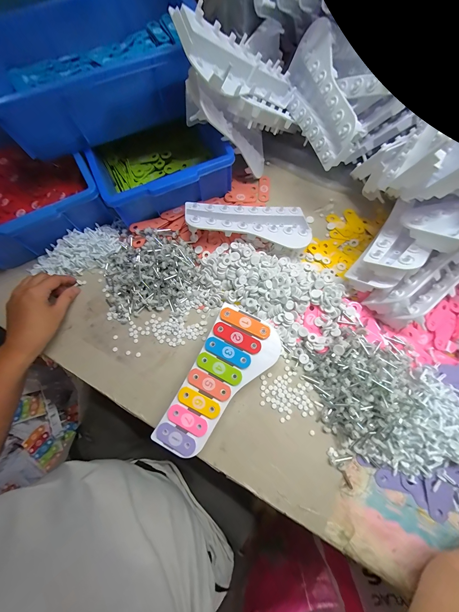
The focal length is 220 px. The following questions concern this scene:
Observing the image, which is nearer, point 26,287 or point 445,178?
point 445,178

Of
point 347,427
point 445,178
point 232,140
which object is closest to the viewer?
point 445,178

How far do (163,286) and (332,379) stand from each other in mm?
326

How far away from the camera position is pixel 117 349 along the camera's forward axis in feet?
1.285

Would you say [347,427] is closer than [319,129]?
Yes

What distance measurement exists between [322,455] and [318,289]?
0.841 ft

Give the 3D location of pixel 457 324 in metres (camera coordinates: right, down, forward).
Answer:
(0.380, 0.031, 0.374)

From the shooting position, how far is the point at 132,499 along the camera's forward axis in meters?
0.312

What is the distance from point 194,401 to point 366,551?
29.8 cm

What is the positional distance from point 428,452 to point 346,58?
2.041 feet

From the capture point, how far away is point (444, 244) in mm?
307

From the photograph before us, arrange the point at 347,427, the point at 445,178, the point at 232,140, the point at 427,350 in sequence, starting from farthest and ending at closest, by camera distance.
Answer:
1. the point at 232,140
2. the point at 427,350
3. the point at 347,427
4. the point at 445,178

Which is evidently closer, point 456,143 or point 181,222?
point 456,143

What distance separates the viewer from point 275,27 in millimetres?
395

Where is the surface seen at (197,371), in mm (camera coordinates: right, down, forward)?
(-49, 100, 342)

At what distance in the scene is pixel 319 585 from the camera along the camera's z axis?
1.226 ft

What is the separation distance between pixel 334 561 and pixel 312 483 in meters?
0.267

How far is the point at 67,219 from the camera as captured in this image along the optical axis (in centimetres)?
40.5

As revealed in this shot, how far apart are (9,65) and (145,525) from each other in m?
0.769

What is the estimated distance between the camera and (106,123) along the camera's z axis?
41.9 cm

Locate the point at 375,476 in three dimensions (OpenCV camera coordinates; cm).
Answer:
(21.2, 24.8, 32.7)

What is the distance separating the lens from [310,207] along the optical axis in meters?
0.484

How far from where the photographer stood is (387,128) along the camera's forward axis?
396 millimetres
